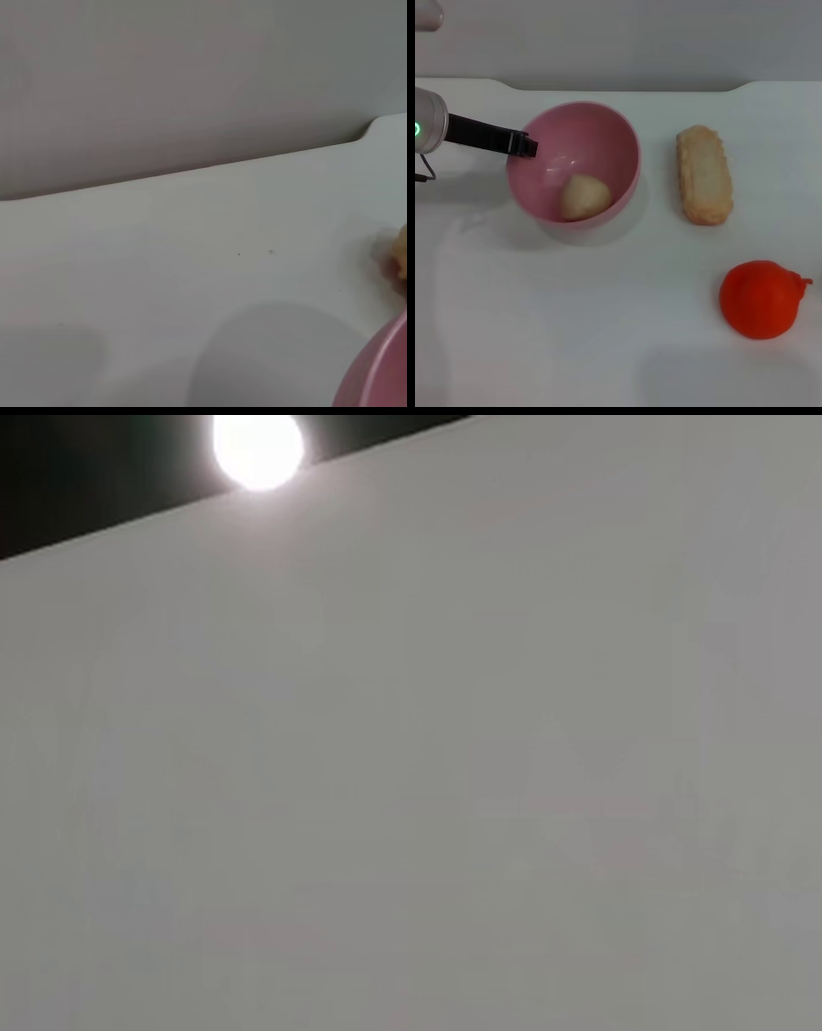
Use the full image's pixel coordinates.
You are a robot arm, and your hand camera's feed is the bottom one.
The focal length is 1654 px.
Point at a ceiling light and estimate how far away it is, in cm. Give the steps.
Location: (250, 435)
Opposite edges: (209, 438), (305, 438)
Apparent span = 305 - 209 = 96 px
True span ~ 19.0 cm
Depth = focal length * true span / apparent span = 1654 * 19.0 / 96 = 327.4 cm
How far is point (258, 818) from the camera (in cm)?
83.3
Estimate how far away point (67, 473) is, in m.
3.528
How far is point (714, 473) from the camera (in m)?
0.971
